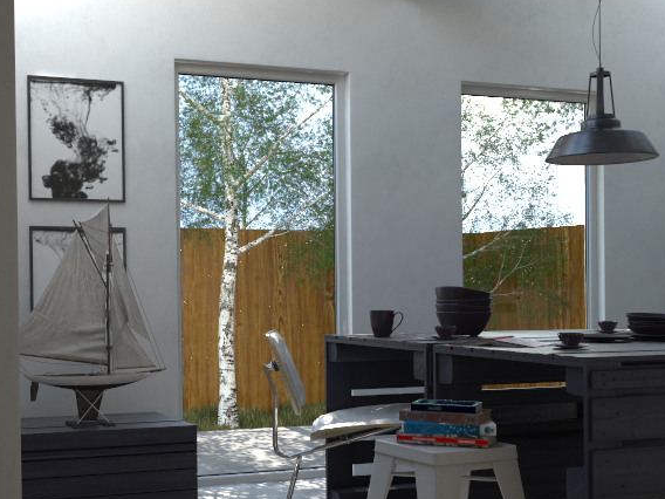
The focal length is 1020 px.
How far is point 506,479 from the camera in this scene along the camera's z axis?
131 inches

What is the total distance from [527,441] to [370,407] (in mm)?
782

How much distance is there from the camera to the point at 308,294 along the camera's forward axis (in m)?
5.45

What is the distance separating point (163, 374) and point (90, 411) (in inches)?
27.0

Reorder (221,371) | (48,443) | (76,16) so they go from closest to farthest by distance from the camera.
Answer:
(48,443)
(76,16)
(221,371)

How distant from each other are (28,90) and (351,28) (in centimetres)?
178

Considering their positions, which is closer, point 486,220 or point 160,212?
point 160,212

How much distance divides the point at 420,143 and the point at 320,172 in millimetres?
595

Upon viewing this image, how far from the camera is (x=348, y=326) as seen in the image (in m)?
5.50

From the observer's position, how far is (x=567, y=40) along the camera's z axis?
20.4ft

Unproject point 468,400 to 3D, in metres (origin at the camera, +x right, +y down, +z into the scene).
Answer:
(0.49, 0.56, 3.89)

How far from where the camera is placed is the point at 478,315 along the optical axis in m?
4.39

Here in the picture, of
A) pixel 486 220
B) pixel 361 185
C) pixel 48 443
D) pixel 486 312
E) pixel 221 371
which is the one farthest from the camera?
pixel 486 220

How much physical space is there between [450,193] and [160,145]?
5.52 feet

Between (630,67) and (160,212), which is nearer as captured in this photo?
(160,212)

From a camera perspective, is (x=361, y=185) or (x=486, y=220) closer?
(x=361, y=185)

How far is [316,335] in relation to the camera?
17.9ft

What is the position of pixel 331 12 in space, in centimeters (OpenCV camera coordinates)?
(0, -123, 547)

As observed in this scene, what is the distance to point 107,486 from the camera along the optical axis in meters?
4.13

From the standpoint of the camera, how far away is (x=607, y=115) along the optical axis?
4392 millimetres

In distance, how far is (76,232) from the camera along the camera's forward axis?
4.29 m

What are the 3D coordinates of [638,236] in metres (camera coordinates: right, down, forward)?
(1.77, -0.07, 6.43)

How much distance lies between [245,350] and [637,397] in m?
2.43
